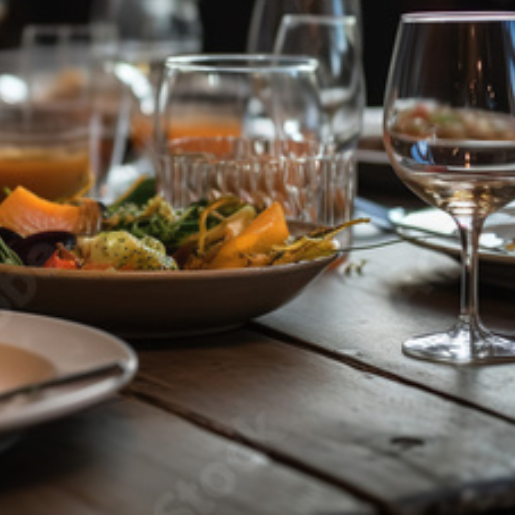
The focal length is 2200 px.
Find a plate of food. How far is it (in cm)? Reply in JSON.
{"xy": [132, 262], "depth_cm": 123.6}
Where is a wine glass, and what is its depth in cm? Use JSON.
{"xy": [470, 144], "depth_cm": 117.6}
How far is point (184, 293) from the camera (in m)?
1.185
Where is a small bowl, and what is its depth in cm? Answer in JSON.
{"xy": [134, 291], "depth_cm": 118.2}
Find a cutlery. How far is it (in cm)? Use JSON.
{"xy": [37, 389], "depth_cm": 104.8}
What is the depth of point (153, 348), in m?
1.217
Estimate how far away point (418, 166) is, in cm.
119.3
